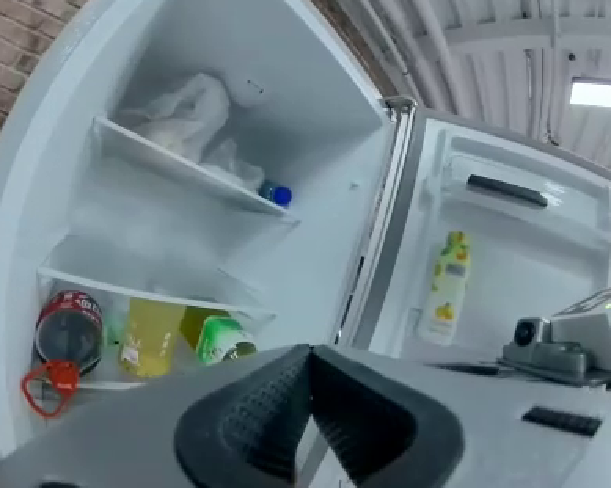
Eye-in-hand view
(1) Quick sanity check: the spot at x=307, y=287 more than 1000mm out from the camera?
A: Yes B: No
Solution: B
(2) Quick sanity check: the spot at x=176, y=77 more than 200mm out from the camera?
A: Yes B: No
Solution: A
(3) Quick sanity check: the spot at x=501, y=168 more than 170mm out from the camera?
A: Yes B: No
Solution: A
(4) Quick sanity check: the spot at x=269, y=294 more than 980mm out from the camera?
A: No B: Yes
Solution: A
(5) Quick sanity check: the spot at x=230, y=233 more than 1000mm out from the camera?
A: No B: Yes
Solution: A
